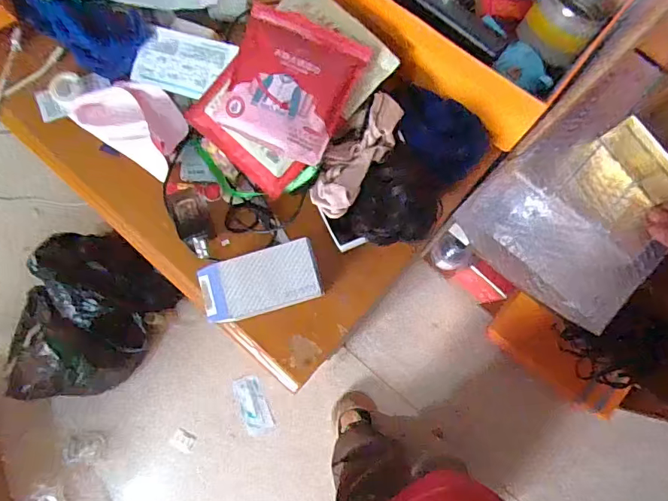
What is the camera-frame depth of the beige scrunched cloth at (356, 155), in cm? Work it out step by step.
Opposite edges: (394, 100), (317, 208)
True size parallel to the image plane ≈ 13.5 cm
Size in pixels = sqrt((394 - 317)^2 + (208 - 100)^2) = 133 px
Focal length ≈ 470 px
Depth = focal length * true size / size in pixels = 470 * 13.5 / 133 = 47.7 cm
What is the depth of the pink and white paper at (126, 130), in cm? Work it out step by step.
Opposite edges: (68, 107), (166, 173)
True size parallel to the image plane ≈ 13.5 cm
Size in pixels = sqrt((166 - 68)^2 + (173 - 107)^2) = 118 px
Depth = focal length * true size / size in pixels = 470 * 13.5 / 118 = 53.8 cm
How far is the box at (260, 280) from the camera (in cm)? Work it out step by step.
Opposite edges: (203, 300), (317, 266)
True size parallel to the image plane ≈ 12.6 cm
Size in pixels = sqrt((317 - 203)^2 + (300 - 266)^2) = 119 px
Depth = focal length * true size / size in pixels = 470 * 12.6 / 119 = 49.8 cm
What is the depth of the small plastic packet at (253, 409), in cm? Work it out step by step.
Opposite edges: (243, 376), (262, 433)
True size parallel to the image plane ≈ 14.4 cm
Size in pixels = sqrt((262 - 243)^2 + (433 - 376)^2) = 60 px
Depth = focal length * true size / size in pixels = 470 * 14.4 / 60 = 112.8 cm
